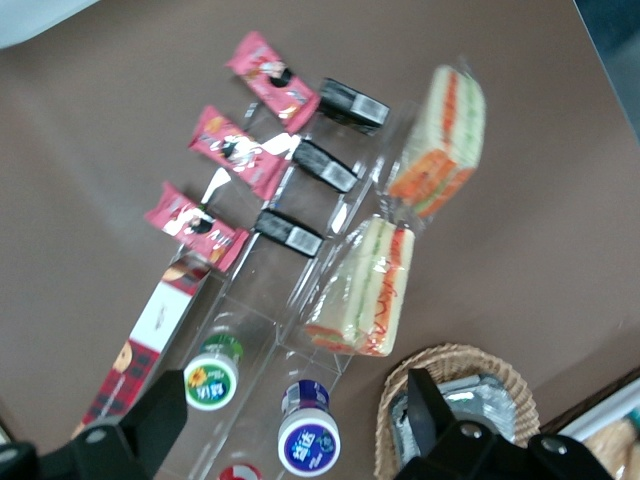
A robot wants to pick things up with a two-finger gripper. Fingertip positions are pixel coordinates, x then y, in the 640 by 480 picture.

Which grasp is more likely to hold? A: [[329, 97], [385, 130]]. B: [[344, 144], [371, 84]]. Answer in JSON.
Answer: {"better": "B", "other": "finger_hits_object"}

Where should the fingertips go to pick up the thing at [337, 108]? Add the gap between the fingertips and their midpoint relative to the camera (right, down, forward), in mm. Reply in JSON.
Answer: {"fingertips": [[339, 141], [368, 84]], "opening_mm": 70, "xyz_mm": [33, -142, 427]}

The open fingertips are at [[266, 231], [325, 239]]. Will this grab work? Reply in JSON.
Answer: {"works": false, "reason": "finger_hits_object"}

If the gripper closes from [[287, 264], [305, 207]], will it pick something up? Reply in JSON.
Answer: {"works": true}

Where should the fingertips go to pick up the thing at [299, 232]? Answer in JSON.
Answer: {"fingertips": [[279, 252], [299, 210]]}

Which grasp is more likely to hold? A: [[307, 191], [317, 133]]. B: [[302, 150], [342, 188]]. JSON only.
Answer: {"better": "A", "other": "too_narrow"}

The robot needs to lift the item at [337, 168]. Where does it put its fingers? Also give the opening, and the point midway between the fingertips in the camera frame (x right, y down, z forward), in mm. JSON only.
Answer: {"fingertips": [[310, 188], [334, 149]], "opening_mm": 50, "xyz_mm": [-2, -80, 430]}

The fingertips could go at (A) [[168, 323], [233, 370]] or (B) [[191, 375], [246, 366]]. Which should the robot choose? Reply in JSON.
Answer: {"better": "B", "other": "finger_hits_object"}

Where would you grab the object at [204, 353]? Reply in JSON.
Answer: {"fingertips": [[188, 375], [249, 368]]}

